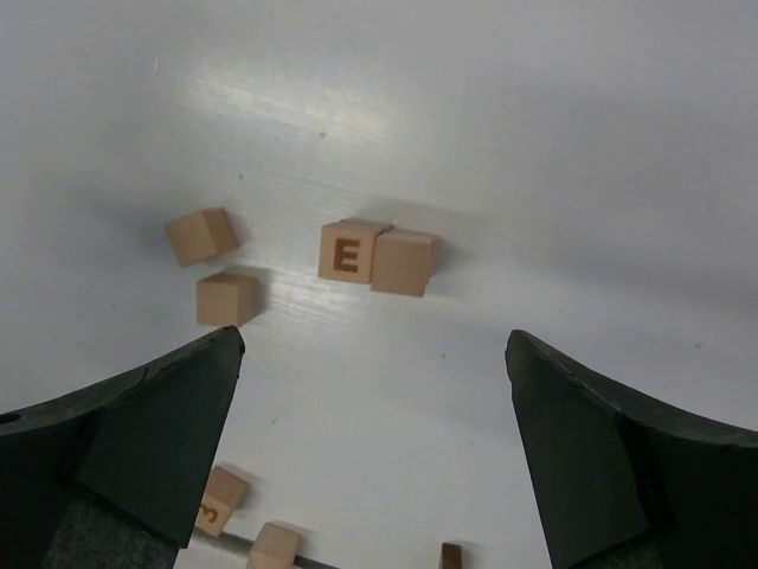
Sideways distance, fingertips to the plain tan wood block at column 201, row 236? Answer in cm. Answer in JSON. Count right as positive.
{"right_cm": -11.5}
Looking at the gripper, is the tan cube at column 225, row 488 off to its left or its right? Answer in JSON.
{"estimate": "left"}
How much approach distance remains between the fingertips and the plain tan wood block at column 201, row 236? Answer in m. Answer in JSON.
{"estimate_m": 0.130}
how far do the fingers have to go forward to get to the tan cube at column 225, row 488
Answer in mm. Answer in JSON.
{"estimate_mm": 21}
